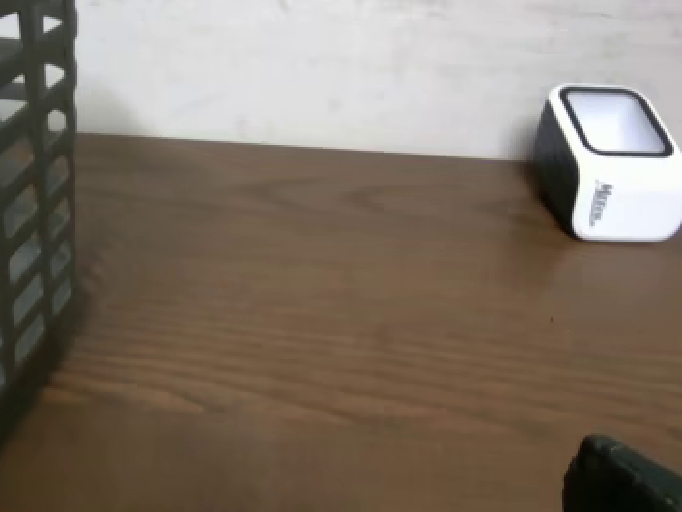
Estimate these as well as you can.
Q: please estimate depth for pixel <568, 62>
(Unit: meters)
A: 0.580
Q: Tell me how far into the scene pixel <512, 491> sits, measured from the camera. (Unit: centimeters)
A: 30.3
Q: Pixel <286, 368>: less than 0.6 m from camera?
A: yes
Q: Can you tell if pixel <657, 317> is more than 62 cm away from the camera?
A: no
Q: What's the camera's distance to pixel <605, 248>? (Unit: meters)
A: 0.505
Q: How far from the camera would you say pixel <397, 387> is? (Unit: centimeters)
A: 35.1
